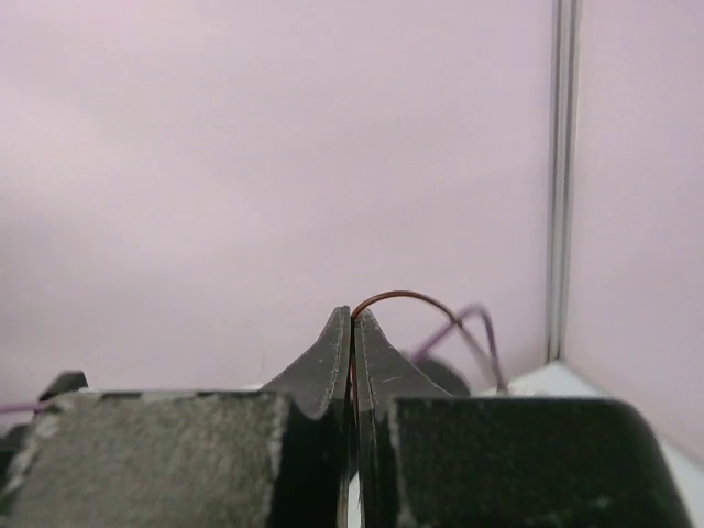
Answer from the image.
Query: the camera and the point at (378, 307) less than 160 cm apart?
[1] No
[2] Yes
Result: 2
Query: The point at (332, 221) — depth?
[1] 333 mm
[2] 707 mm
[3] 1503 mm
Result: 2
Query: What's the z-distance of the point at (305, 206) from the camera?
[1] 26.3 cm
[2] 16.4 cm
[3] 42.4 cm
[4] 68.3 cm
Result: 4
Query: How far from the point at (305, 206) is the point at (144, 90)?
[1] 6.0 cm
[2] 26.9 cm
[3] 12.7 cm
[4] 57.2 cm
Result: 2
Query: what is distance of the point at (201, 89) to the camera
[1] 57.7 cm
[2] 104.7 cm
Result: 1
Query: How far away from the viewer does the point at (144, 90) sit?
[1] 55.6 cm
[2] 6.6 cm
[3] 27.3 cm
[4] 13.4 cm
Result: 1
